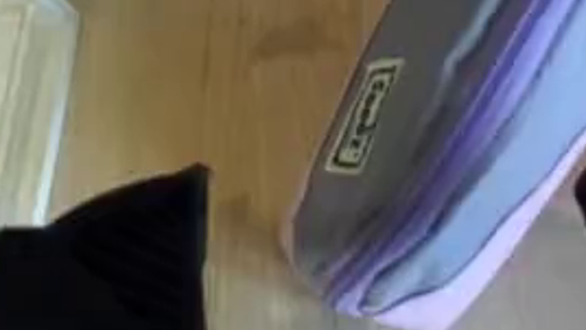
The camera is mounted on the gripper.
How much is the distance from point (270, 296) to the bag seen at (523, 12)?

150mm

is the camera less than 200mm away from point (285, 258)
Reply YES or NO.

NO

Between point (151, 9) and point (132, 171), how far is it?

72mm

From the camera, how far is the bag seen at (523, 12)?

212mm

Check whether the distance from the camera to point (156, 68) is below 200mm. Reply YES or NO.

NO

